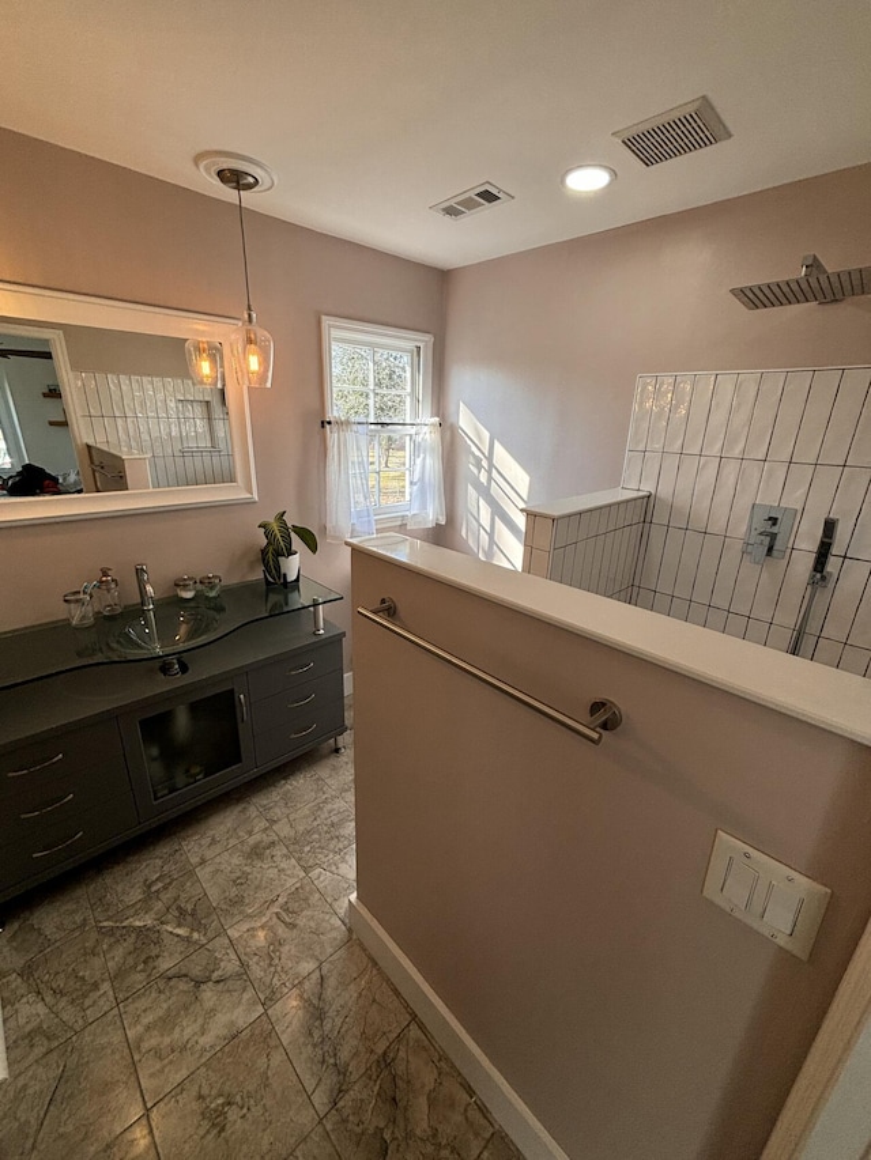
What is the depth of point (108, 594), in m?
1.861
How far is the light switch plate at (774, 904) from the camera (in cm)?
59.4
